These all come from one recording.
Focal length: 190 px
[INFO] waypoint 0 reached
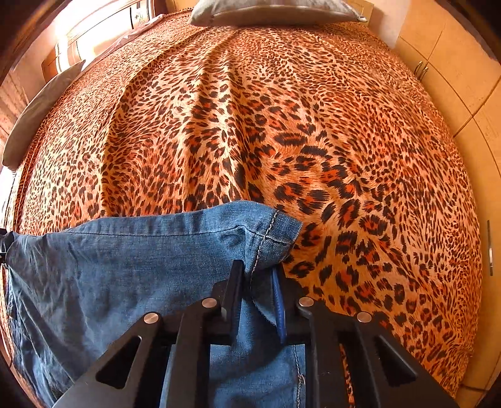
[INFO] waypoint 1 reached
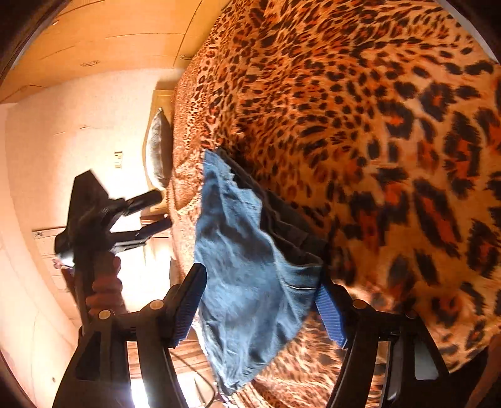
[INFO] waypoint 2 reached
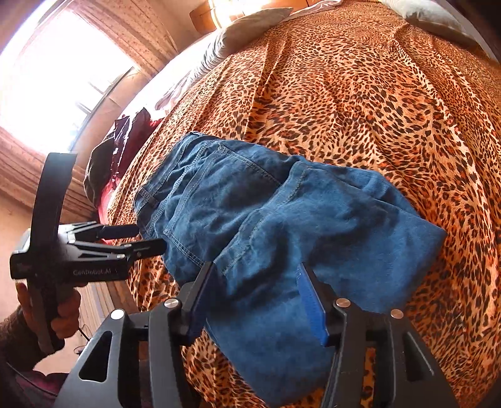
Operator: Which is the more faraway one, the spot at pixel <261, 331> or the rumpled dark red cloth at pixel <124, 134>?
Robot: The rumpled dark red cloth at pixel <124, 134>.
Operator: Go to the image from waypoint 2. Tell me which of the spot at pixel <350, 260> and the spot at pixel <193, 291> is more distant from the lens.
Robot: The spot at pixel <350, 260>.
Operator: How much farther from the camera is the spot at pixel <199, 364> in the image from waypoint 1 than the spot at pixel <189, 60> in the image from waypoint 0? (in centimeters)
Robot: 181.2 centimeters.
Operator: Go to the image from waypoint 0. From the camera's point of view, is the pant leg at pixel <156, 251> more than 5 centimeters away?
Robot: Yes.
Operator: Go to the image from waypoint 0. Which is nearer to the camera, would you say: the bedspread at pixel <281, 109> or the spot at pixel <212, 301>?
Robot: The spot at pixel <212, 301>.
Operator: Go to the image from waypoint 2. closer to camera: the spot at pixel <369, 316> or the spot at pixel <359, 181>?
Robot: The spot at pixel <369, 316>.
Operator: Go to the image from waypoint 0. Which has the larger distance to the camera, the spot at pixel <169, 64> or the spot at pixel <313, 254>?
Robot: The spot at pixel <169, 64>.
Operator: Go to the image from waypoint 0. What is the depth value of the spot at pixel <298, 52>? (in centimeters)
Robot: 25.4 centimeters.
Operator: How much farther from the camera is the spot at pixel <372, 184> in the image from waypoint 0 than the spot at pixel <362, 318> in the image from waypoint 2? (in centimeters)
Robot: 10.3 centimeters.
